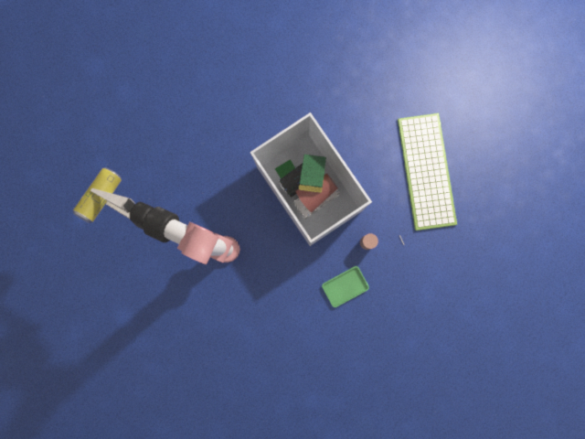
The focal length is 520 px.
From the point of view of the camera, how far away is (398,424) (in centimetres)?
157.0

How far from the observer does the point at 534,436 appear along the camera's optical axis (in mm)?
1558

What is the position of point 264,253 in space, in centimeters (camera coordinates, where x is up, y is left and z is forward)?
(-10.7, 8.7, 162.5)

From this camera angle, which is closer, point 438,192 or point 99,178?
point 99,178

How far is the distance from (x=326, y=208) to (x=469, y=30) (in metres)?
0.741

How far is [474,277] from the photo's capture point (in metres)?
1.604

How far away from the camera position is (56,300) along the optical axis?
5.334ft

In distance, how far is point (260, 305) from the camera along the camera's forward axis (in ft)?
5.284

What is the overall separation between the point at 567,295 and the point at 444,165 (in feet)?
1.788

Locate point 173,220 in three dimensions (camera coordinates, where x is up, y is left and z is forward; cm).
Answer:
(-0.3, 27.3, 118.9)

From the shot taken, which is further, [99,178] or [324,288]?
[324,288]

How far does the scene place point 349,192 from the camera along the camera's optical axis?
161.0 centimetres

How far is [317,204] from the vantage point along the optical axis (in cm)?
150.0

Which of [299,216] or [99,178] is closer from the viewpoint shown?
[99,178]

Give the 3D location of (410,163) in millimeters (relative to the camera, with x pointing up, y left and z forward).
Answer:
(176, -370, 1624)

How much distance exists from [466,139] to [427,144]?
0.429ft

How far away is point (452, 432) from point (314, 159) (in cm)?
91.6

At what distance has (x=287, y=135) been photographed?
58.70 inches

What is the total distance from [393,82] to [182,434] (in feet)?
4.199

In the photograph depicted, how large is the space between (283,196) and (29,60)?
946mm

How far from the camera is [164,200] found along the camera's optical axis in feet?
5.403
